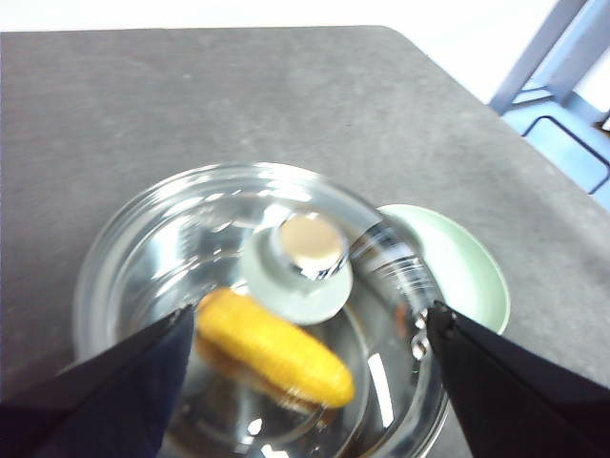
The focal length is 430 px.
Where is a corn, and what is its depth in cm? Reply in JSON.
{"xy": [276, 347], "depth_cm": 23.7}
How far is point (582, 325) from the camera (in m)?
0.557
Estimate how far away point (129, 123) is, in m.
0.538
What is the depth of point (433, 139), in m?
0.740
